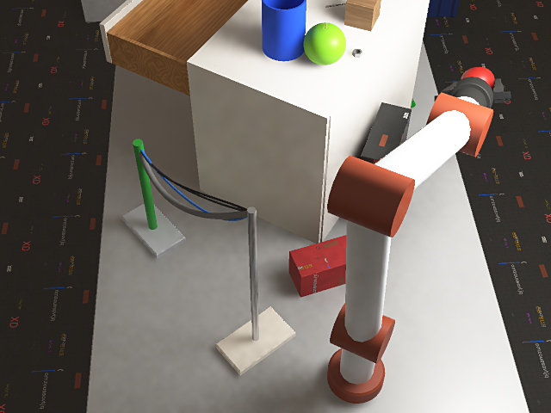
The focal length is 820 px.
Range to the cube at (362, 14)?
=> 1.51 m
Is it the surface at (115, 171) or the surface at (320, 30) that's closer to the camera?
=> the surface at (320, 30)
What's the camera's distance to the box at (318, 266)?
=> 1.54 m
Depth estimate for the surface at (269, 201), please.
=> 1.64 m
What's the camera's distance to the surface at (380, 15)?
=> 1.56 m
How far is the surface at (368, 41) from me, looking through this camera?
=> 1.51 m
